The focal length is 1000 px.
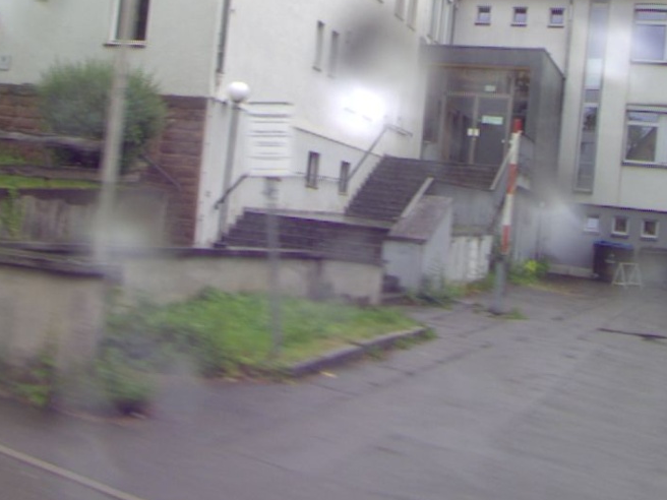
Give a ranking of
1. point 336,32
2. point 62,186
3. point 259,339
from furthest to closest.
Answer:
point 336,32 → point 62,186 → point 259,339

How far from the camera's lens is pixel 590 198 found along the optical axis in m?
34.4

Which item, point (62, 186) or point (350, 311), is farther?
point (62, 186)

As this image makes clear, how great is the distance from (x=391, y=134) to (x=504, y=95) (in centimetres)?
789

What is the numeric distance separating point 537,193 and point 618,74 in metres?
6.05

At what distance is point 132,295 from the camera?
389 inches

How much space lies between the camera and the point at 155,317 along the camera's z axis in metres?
9.75

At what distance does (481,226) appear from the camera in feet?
77.6

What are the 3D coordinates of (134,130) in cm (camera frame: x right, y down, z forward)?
(-322, -185, 1604)

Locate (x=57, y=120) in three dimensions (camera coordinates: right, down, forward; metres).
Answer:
(-4.55, -2.05, 16.31)

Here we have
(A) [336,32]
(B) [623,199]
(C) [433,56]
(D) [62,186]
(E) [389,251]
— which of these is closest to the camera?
(D) [62,186]

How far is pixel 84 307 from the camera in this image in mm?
6312

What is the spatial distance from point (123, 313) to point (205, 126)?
9022 millimetres

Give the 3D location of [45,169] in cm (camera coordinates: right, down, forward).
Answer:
(-467, -126, 1609)

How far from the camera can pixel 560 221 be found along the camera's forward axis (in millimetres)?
34785

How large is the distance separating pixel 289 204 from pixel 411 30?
10.1 metres

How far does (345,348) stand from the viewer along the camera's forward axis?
9857 millimetres

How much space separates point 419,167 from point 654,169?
32.7 ft

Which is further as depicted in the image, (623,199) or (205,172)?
(623,199)

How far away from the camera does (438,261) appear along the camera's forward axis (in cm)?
1779

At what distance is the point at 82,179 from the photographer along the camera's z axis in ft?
50.6

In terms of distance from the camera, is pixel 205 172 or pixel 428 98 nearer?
pixel 205 172

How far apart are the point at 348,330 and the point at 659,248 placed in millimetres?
25380
